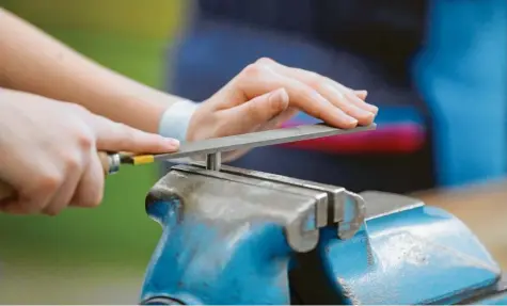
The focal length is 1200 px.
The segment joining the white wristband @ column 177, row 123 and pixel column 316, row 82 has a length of 5.1 inches.
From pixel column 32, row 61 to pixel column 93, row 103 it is 2.4 inches.
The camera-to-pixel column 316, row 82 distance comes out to 35.7 inches.
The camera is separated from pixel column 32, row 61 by 39.4 inches.
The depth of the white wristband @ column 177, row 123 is 38.2 inches.
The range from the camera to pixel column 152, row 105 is 39.3 inches.
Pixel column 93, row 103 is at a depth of 39.7 inches.
